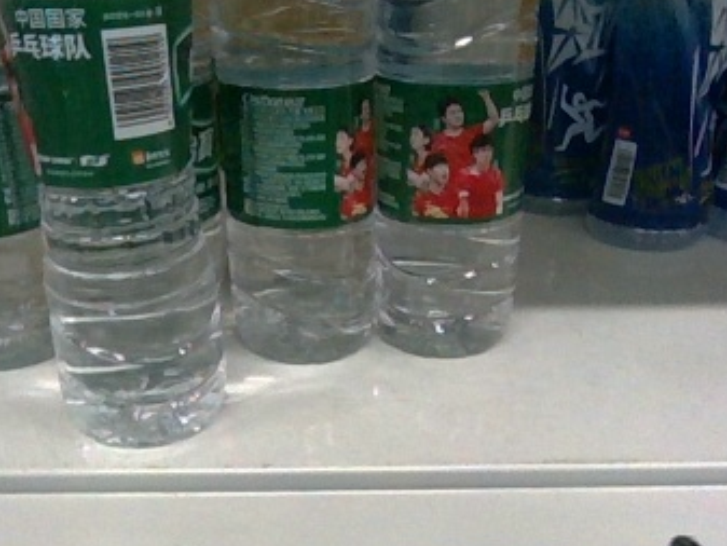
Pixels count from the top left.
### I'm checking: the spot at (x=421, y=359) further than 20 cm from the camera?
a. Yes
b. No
a

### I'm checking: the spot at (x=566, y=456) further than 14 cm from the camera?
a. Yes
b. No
a

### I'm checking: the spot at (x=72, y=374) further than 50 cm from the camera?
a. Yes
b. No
b

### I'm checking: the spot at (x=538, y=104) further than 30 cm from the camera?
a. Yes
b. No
a

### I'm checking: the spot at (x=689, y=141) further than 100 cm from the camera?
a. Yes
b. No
b

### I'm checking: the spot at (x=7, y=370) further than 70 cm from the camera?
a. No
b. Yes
a

